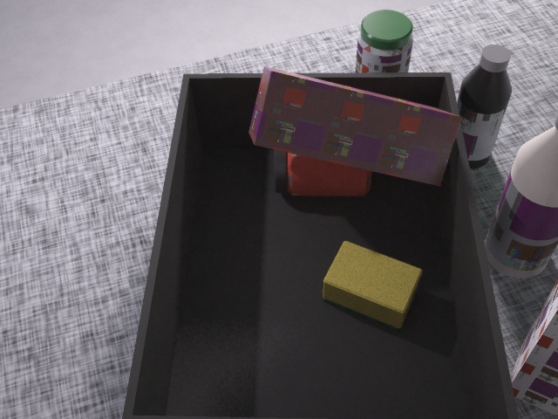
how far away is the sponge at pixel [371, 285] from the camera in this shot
65 cm
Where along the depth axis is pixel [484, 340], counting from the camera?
56 cm
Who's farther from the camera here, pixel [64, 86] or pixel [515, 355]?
pixel [64, 86]
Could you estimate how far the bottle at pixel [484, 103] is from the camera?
71 cm
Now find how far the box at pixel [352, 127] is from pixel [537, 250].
23 cm
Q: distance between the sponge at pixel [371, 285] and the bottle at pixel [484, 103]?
24 cm
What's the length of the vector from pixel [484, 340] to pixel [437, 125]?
21 cm
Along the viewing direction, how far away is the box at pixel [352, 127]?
63 cm
